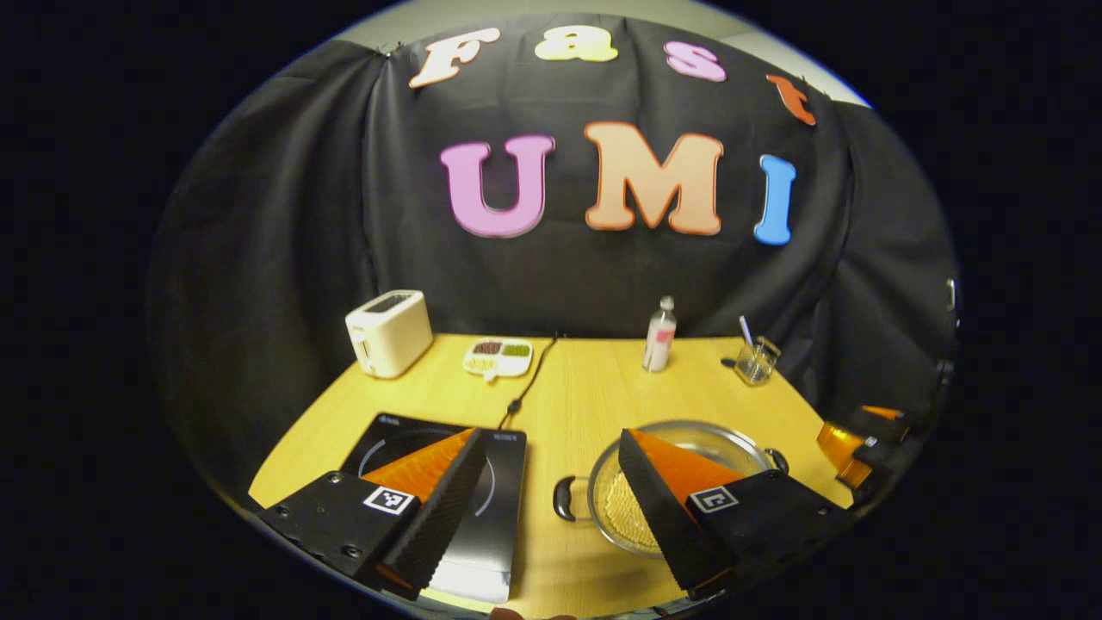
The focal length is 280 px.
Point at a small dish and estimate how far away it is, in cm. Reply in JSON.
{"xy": [498, 357], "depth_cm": 65.9}
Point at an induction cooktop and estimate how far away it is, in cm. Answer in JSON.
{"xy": [501, 496], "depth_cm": 26.7}
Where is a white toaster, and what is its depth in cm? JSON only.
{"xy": [389, 333], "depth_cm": 53.4}
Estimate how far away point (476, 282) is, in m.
0.749
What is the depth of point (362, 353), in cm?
51.0
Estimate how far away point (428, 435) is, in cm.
35.9
